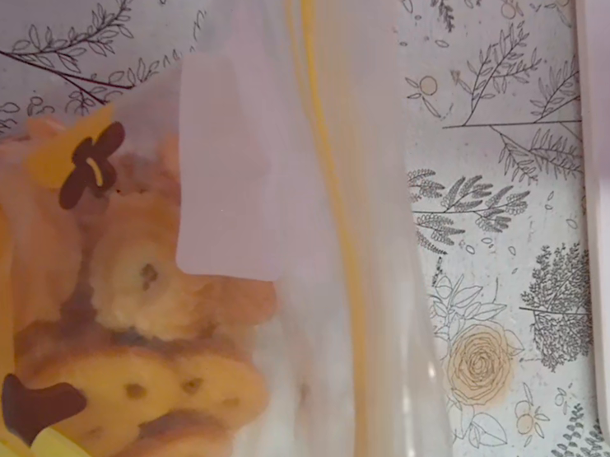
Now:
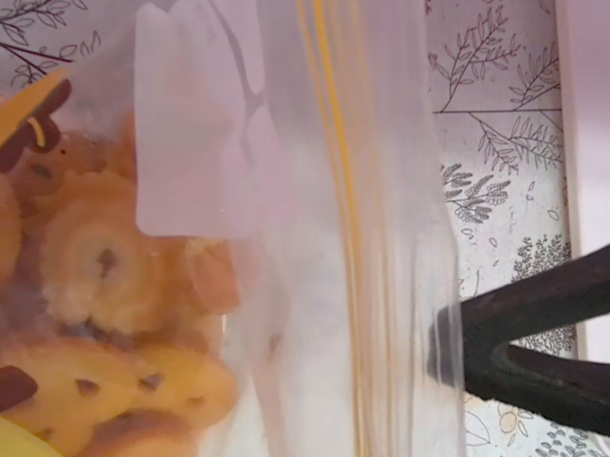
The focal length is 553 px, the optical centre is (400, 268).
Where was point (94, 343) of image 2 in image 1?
[141, 351]
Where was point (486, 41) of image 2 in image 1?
[508, 56]
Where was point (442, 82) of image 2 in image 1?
[464, 97]
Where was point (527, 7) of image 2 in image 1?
[548, 22]
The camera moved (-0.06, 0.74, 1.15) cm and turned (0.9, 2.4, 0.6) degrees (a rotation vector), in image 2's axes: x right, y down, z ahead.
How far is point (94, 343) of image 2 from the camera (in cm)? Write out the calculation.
Same point in image 1: (141, 351)
Lens distortion: small
Corrected for the turn = (141, 351) rotated by (-0.9, -2.4, -0.6) degrees = (112, 365)
Shift in y = 365 − 343 = 22 px
Pixels from centre = 365 − 268 = 97 px
Depth = (focal length × move down − pixels from centre × move ahead) / shift = (553 × 0.74 − 97 × 1.15) / 22 = (409.22 − 111.55) / 22 = 297.67 / 22 = 13.5 cm
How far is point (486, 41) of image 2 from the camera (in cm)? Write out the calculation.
Same point in image 1: (508, 56)
Lens distortion: small, but non-square pixels can throw off triangulation
Estimated depth ≈ 25.6 cm
